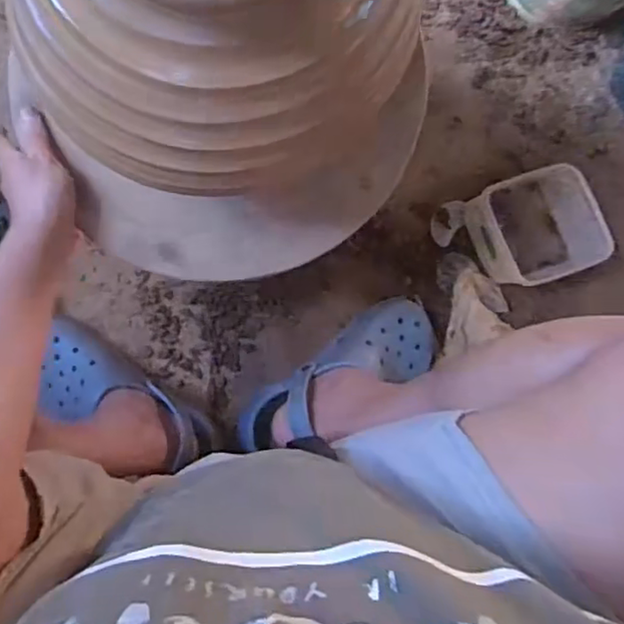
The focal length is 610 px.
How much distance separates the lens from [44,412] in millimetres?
741

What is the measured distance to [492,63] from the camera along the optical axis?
34.78 inches

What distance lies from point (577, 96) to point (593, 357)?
588mm

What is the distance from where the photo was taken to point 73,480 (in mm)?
523

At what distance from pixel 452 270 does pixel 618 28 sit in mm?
417

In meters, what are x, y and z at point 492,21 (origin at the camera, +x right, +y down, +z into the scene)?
(0.253, -0.423, 0.869)

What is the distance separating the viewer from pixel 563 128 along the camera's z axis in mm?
916

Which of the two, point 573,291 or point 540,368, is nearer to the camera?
point 540,368

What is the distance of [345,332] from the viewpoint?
0.824 meters

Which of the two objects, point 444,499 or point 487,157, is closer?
point 444,499

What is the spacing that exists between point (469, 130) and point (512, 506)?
0.588 meters

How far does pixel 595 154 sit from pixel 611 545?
0.624 m

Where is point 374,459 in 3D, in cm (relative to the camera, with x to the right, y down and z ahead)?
(4.3, 11.2, 54.5)

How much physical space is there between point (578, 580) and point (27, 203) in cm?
47.7

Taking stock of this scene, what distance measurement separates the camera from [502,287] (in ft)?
2.833

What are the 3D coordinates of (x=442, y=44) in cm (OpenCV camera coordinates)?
(18.3, -39.2, 86.8)

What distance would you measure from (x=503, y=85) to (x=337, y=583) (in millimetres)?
775

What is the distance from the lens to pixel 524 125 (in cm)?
91.5

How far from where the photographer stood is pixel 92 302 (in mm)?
799

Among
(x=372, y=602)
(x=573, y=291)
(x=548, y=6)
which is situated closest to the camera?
(x=372, y=602)

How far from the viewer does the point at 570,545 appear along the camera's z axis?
470 mm

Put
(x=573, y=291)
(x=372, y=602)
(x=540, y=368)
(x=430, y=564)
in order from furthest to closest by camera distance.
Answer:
(x=573, y=291) > (x=540, y=368) > (x=430, y=564) > (x=372, y=602)
